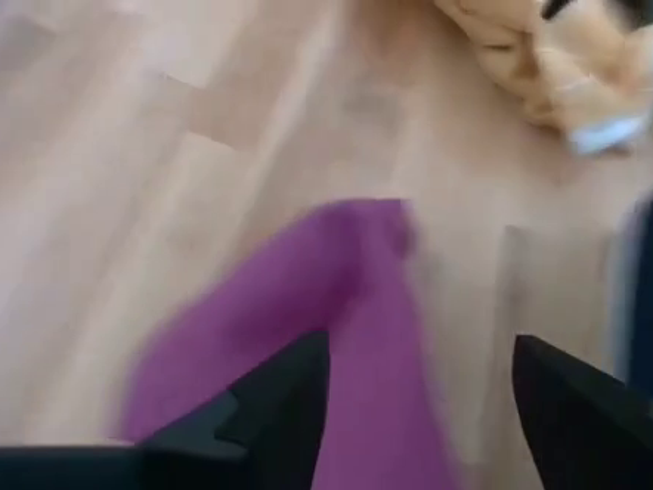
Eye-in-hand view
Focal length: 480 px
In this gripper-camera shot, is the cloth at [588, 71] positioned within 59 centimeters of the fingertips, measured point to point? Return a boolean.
True
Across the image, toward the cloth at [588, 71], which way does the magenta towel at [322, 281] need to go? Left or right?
Right
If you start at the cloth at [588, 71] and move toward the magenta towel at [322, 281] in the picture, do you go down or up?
Down
